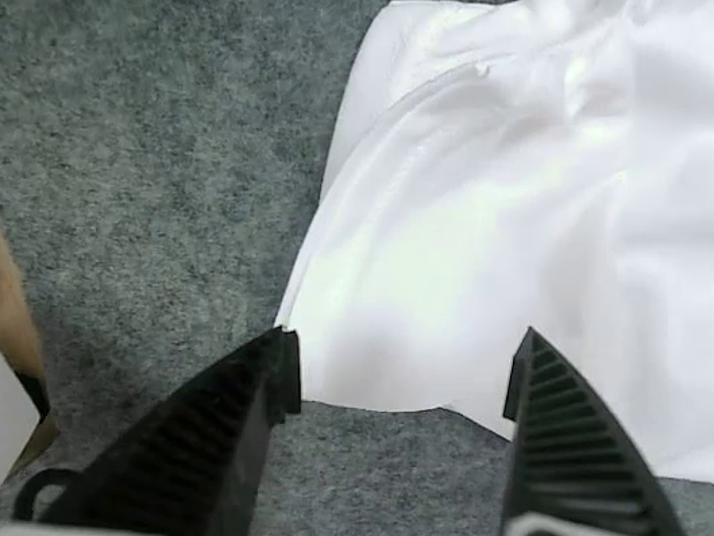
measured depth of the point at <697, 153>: 15.9 cm
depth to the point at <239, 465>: 9.7 cm
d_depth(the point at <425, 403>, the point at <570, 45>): 3.0 cm
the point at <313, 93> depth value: 15.5 cm
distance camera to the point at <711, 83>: 14.8 cm
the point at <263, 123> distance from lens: 15.8 cm
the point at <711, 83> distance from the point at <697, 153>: 1.8 cm
